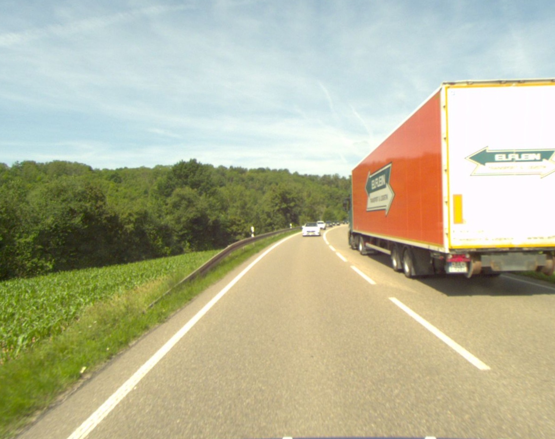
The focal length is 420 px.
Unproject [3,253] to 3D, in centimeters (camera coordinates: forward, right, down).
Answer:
(3746, -2376, 292)

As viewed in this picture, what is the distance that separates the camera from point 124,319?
21.9ft

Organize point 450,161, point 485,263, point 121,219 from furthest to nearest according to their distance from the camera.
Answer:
point 121,219
point 450,161
point 485,263

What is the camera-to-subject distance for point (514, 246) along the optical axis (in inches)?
235

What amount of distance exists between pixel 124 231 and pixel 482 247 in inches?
1935

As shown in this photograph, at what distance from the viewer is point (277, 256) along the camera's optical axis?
67.3 ft

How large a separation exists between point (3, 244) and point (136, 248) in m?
14.2

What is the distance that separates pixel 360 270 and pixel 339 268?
1021 mm

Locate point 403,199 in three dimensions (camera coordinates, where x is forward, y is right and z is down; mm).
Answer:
(10737, 3244, -497)

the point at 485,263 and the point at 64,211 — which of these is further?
the point at 64,211

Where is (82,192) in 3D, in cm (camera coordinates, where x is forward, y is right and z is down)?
(4263, -1927, -267)

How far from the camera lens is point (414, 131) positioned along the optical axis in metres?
9.52

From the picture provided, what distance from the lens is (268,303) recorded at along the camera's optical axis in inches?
342

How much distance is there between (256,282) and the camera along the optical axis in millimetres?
11747

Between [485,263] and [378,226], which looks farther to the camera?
[378,226]

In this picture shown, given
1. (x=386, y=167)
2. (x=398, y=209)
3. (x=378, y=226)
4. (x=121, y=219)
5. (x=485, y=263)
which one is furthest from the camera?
(x=121, y=219)

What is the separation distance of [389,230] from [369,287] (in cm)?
279

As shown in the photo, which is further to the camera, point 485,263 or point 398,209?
point 398,209

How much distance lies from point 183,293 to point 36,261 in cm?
3657

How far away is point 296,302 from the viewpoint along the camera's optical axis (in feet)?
28.7

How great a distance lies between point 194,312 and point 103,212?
4236 cm

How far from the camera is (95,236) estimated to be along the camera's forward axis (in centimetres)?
4520

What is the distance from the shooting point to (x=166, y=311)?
7.71 m
